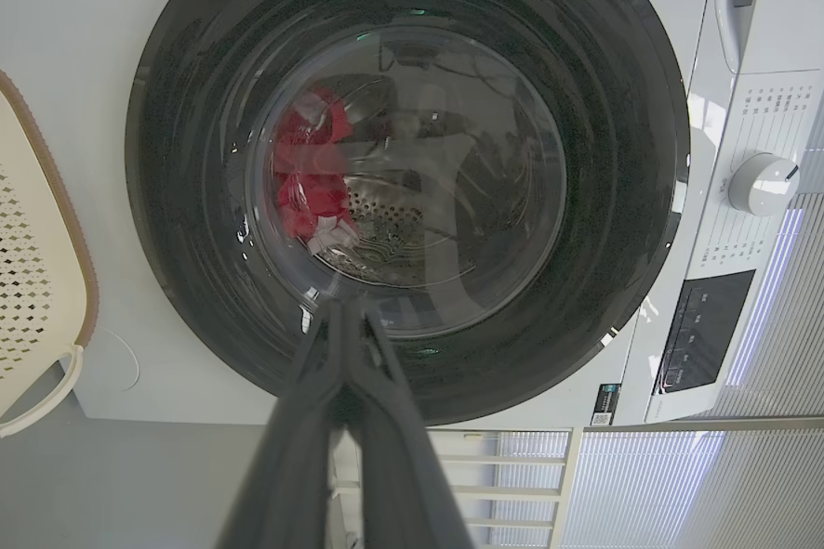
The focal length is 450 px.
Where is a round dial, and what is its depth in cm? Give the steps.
Location: (764, 182)
Endpoints: (733, 174), (793, 194)
Apparent size = sqrt((793 - 733)^2 + (194 - 174)^2) = 63 px
Physical size: about 5.1 cm
Depth = focal length * physical size / apparent size = 450 * 5.1 / 63 = 36.4 cm
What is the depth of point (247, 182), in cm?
41.9
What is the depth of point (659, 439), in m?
1.343
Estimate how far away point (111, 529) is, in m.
0.649
